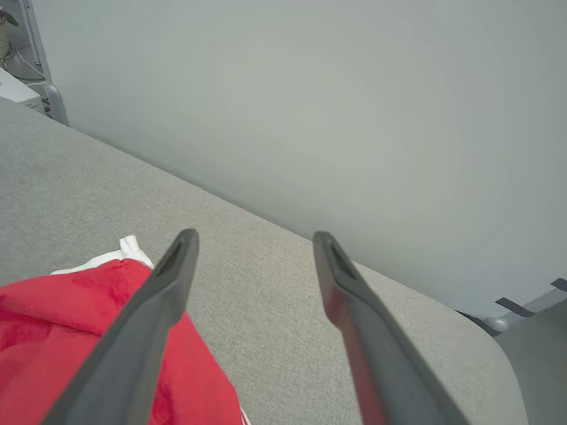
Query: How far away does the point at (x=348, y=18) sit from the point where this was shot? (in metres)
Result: 0.390 metres
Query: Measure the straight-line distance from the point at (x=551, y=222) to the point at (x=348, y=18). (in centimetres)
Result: 41.5 centimetres
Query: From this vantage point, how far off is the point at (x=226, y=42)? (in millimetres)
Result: 463 millimetres
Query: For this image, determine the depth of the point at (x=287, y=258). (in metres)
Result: 0.400 metres
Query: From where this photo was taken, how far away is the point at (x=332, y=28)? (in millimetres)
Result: 403 millimetres
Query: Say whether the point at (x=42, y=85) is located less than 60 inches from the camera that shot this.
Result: yep
